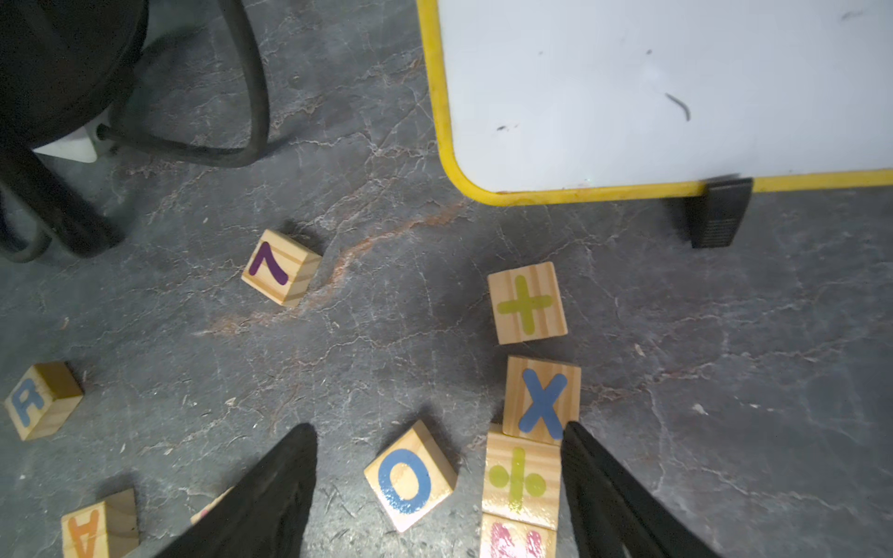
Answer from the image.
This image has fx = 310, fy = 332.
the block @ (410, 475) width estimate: 0.033 m
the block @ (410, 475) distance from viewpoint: 0.137 m
